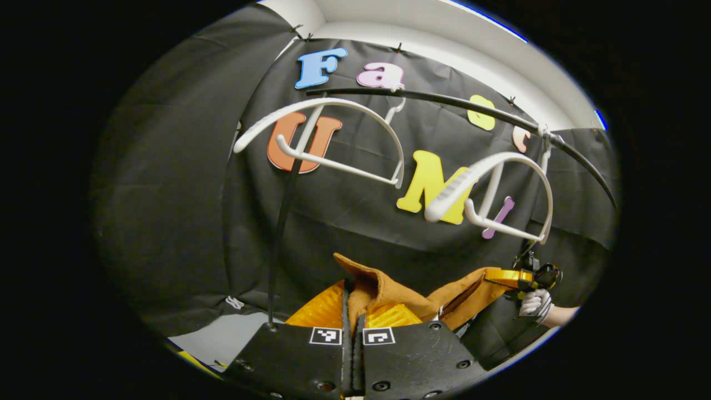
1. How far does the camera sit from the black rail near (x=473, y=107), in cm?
It's 17.0cm away.
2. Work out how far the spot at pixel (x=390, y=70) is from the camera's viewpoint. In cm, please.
I'd say 57.8cm.
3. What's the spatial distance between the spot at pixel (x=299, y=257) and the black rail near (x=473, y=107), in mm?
Straight line: 796mm.
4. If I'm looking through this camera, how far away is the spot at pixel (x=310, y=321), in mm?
I'd estimate 75mm.
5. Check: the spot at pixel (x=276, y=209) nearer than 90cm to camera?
yes
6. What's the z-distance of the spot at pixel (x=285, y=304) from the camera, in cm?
The spot at pixel (x=285, y=304) sits about 82.6cm away.
